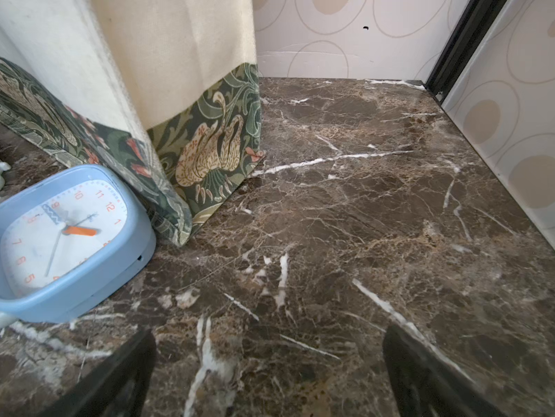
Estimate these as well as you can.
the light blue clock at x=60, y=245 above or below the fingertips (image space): above
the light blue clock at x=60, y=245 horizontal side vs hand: left
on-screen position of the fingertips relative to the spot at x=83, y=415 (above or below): above
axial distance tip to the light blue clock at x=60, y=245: 6.2 cm
